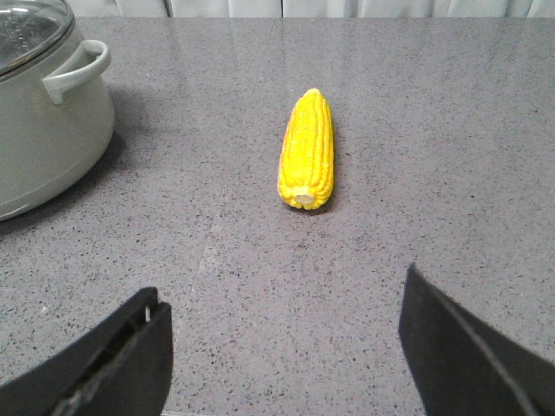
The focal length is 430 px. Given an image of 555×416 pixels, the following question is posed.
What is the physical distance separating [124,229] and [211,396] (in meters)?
0.179

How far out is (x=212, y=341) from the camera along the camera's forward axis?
31.2cm

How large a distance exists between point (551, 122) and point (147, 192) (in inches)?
17.57

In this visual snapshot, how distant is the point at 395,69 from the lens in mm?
583

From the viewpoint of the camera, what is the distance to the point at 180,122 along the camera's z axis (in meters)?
0.516

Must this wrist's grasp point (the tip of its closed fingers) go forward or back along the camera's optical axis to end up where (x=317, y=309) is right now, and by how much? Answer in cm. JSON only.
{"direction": "forward", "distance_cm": 21.0}

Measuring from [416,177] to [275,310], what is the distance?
203 millimetres

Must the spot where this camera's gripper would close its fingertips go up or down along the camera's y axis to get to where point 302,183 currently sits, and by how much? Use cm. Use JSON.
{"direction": "up", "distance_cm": 4.5}

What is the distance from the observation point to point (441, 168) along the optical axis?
1.428 ft

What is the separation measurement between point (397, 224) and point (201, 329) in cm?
19.2

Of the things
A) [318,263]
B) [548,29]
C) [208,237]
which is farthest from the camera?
[548,29]

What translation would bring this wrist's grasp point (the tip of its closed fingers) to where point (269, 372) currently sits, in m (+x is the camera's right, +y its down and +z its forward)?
(-0.007, 0.087, 0.177)

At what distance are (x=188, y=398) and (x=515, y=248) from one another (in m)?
0.283

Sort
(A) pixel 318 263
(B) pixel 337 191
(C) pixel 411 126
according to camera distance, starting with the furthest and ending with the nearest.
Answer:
(C) pixel 411 126 > (B) pixel 337 191 > (A) pixel 318 263

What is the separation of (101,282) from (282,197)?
169mm

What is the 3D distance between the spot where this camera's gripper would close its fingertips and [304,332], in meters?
0.208

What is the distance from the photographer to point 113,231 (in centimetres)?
39.3

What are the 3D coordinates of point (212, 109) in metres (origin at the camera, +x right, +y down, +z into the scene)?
(-0.078, -0.111, 0.535)

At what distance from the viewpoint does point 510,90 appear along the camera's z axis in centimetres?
53.2

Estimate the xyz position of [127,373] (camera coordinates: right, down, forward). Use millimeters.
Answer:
(-30, 36, 88)

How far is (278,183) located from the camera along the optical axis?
38.9 centimetres

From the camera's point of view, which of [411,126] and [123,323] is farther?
[411,126]

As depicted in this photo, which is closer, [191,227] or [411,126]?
[191,227]

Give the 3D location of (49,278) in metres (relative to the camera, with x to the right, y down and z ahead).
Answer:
(-0.187, 0.067, 0.359)

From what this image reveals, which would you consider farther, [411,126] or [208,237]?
[411,126]

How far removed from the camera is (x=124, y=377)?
8.7 cm

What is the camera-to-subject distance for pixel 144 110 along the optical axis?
539 millimetres
